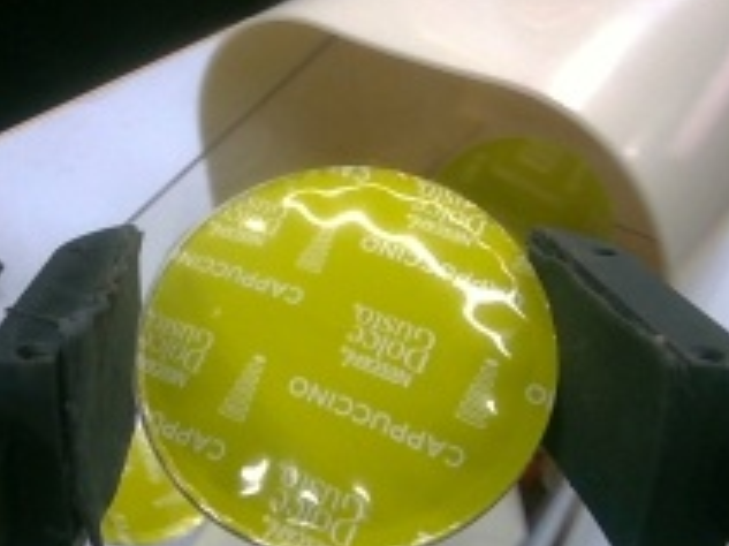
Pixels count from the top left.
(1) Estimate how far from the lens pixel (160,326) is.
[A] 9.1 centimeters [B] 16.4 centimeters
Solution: A
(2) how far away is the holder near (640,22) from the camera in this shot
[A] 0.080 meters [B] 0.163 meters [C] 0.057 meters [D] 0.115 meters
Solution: B
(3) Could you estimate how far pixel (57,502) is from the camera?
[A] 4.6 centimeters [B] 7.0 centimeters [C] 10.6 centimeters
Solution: B
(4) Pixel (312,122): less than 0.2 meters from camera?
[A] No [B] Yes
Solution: A
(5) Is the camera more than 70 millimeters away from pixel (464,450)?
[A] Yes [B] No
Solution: A
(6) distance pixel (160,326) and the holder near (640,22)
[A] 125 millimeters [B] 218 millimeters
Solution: A
